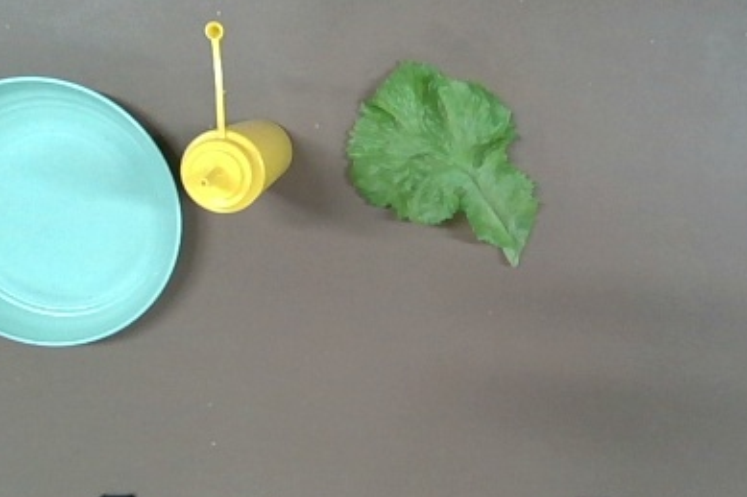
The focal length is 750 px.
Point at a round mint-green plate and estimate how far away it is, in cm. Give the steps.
Location: (43, 204)
Opposite edges: (43, 77), (43, 344)
Size in pixels = 344 − 77 = 267 px
Actual size ≈ 19.9 cm
Depth = focal length × actual size ÷ size in pixels = 750 × 19.9 ÷ 267 = 55.9 cm
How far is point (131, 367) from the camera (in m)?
0.587
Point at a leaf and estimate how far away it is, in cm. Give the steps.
Location: (431, 139)
Opposite edges: (358, 118), (532, 190)
Size in pixels = √((532 − 358)² + (190 − 118)²) = 188 px
Actual size ≈ 13.8 cm
Depth = focal length × actual size ÷ size in pixels = 750 × 13.8 ÷ 188 = 55.1 cm
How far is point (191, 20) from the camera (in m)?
0.536
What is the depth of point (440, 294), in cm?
57.9
